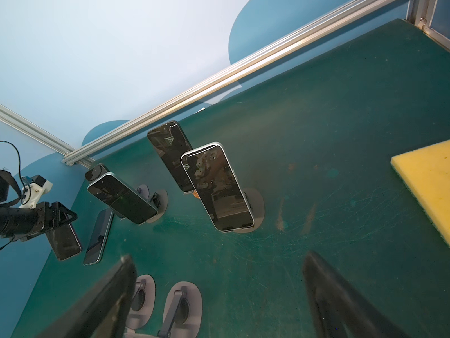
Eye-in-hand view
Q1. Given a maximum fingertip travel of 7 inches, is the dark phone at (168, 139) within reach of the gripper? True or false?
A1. False.

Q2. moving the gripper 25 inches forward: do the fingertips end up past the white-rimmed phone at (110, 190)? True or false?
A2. True.

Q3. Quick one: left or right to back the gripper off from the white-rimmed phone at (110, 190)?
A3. Right.

